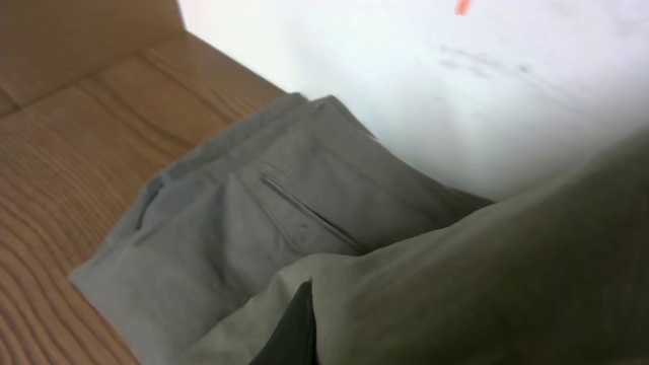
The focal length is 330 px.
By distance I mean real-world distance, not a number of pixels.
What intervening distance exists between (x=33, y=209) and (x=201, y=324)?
203 mm

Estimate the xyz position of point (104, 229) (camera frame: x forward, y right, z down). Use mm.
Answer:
(283, -192, 40)

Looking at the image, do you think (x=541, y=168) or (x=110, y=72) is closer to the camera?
(x=541, y=168)

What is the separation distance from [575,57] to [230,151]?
10.52 inches

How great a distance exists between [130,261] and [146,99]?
21.7cm

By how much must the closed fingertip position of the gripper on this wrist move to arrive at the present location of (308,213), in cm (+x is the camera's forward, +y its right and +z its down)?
(16.7, -1.3, -1.0)

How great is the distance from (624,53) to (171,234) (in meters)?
0.30

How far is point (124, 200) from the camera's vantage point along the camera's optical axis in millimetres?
300

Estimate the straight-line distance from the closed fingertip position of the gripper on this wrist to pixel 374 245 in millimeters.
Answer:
165

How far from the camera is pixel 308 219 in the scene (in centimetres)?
25.9

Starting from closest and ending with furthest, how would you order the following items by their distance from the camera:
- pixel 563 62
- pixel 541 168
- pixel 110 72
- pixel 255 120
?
pixel 563 62 < pixel 541 168 < pixel 255 120 < pixel 110 72

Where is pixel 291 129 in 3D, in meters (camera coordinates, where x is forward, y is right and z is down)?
(0.315, -0.034, -0.052)

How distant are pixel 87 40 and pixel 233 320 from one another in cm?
35.7

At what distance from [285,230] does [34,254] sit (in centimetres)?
20.9

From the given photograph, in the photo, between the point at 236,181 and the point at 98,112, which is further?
the point at 98,112

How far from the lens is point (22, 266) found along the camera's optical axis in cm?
26.1

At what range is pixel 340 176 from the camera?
0.28 meters

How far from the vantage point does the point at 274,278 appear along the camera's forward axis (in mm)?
227

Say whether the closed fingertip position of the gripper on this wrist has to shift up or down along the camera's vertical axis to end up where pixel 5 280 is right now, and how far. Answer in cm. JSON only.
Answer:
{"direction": "down", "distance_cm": 4.2}

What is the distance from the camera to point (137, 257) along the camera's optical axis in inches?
9.17

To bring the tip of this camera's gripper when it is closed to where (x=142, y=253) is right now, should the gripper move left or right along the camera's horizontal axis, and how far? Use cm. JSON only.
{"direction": "left", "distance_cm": 13.1}

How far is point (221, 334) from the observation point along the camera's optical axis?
212mm

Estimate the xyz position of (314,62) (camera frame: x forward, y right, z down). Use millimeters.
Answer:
(326, -12, -120)

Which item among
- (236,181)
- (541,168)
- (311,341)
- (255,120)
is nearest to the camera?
(311,341)

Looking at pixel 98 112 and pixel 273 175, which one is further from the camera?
pixel 98 112

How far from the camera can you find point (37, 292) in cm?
25.0

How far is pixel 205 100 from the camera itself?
0.38 metres
